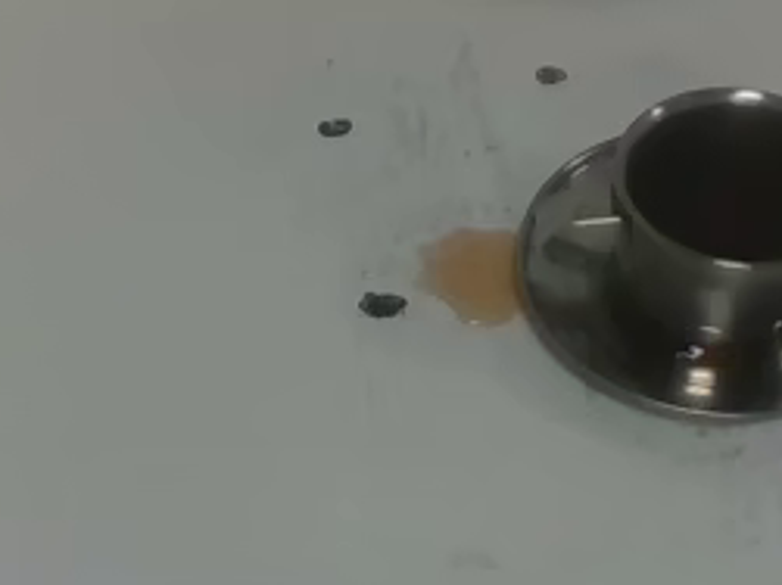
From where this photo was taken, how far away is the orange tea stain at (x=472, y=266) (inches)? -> Approximately 18.3 inches
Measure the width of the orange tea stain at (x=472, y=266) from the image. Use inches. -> Approximately 0.9 inches
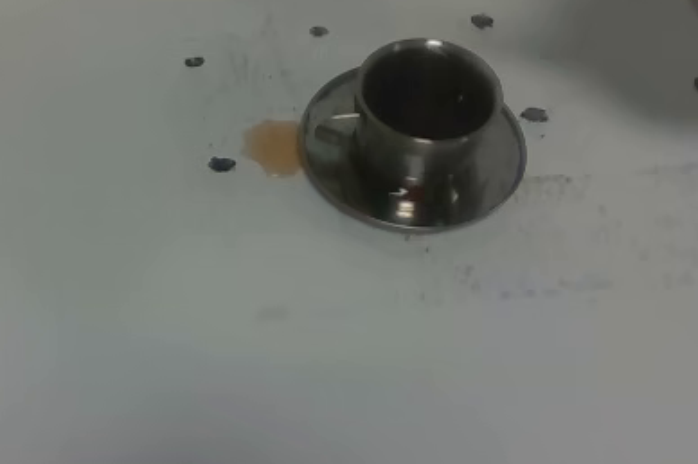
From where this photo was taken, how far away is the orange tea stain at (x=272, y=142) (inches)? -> Approximately 18.2 inches
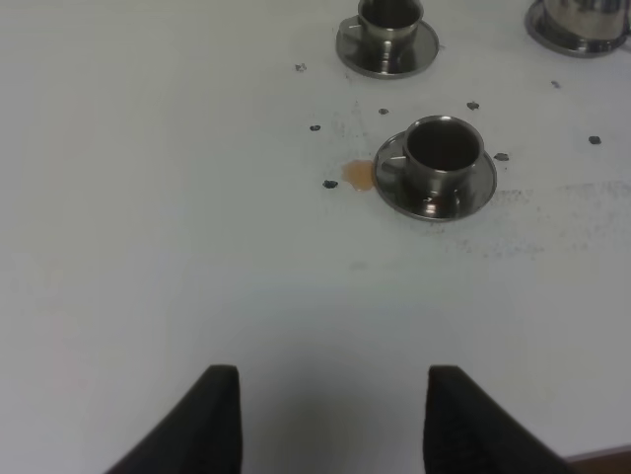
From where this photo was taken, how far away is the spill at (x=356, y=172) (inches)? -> Approximately 18.2 inches
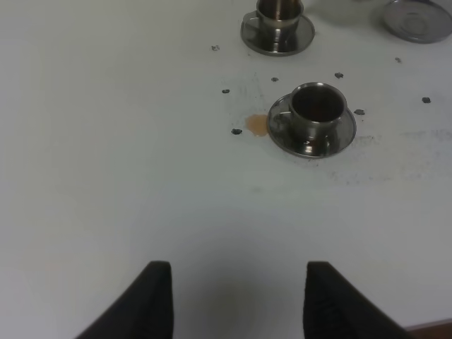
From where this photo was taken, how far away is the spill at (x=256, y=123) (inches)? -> Approximately 18.2 inches
